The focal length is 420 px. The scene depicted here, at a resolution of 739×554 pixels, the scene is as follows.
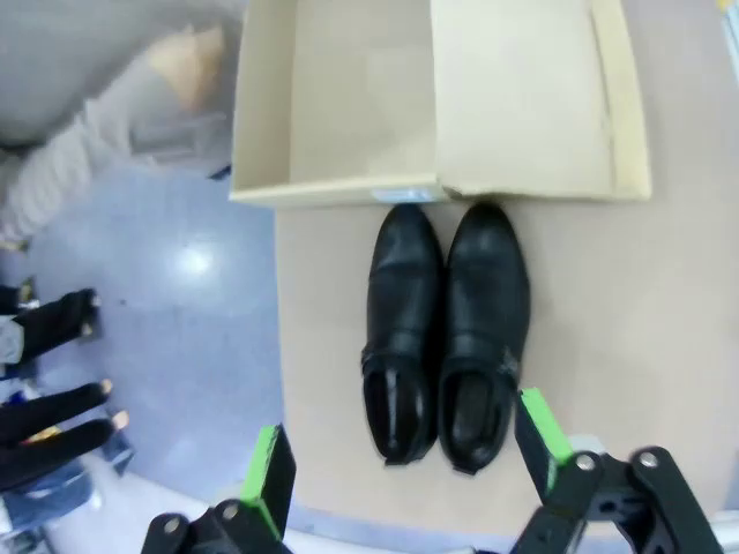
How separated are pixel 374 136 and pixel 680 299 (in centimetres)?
39.1

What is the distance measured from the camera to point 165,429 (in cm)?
181.6

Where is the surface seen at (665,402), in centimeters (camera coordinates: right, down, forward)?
(32.2, 11.4, 38.0)

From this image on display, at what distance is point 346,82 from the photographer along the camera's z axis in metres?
0.465

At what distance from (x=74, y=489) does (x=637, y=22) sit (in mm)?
3128

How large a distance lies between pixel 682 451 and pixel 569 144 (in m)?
0.371

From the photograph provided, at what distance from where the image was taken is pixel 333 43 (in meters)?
0.466

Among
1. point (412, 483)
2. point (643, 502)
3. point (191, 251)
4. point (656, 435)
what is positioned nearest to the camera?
point (643, 502)

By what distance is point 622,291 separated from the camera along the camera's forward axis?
1.277 feet

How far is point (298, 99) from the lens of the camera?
48.7cm

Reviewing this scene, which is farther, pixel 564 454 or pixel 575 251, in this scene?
pixel 575 251

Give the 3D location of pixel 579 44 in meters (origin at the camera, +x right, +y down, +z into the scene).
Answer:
(0.224, -0.285, 0.365)

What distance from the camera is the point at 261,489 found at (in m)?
0.103

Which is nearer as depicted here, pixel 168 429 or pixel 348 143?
pixel 348 143

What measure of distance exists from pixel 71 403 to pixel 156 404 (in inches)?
19.40

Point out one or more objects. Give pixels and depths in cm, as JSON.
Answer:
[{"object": "shoes", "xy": [480, 312], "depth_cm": 38.5}]

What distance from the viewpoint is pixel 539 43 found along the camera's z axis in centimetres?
34.6

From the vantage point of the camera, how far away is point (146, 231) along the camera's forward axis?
5.703ft
